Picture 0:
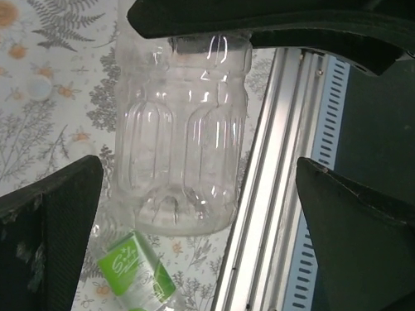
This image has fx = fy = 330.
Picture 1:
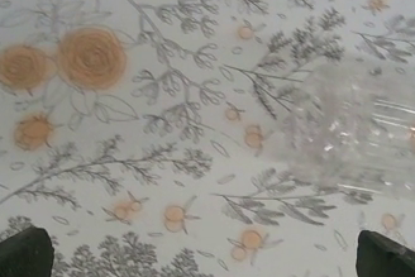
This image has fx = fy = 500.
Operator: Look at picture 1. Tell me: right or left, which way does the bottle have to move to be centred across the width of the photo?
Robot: left
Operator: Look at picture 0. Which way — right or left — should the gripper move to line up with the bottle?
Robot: left
